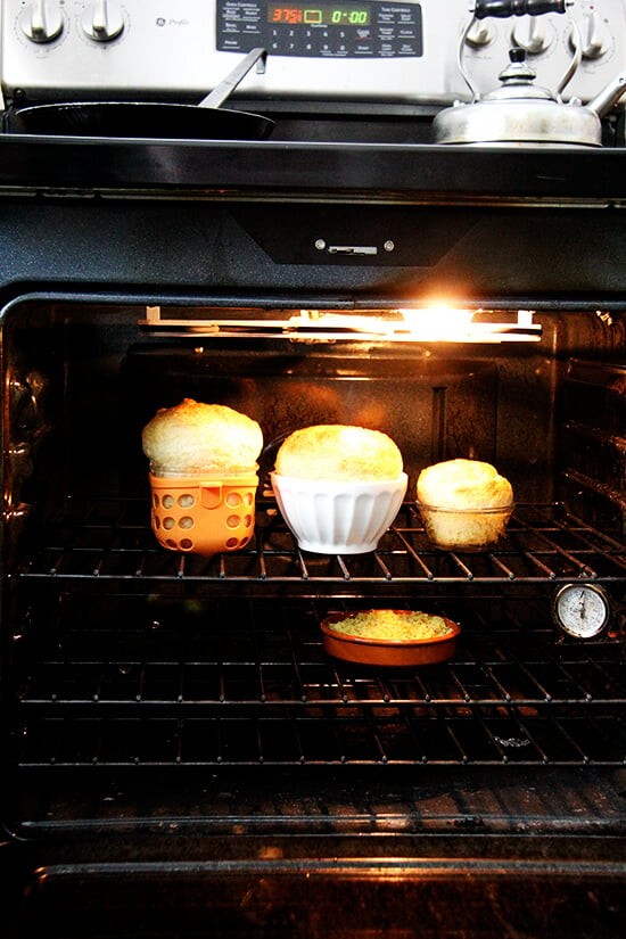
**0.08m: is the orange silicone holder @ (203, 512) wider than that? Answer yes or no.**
yes

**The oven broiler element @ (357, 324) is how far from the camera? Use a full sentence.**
The camera's distance to the oven broiler element @ (357, 324) comes out to 1.61m.

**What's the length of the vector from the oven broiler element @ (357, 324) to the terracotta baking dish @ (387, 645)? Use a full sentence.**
Between the oven broiler element @ (357, 324) and the terracotta baking dish @ (387, 645), the distance is 0.34m.

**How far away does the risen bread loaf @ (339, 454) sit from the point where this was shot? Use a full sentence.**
Along the camera's viewing axis, the risen bread loaf @ (339, 454) is 1.54m out.

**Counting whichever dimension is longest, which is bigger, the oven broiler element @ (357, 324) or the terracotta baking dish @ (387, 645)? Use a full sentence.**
Out of the oven broiler element @ (357, 324) and the terracotta baking dish @ (387, 645), the one that is bigger in person is the oven broiler element.

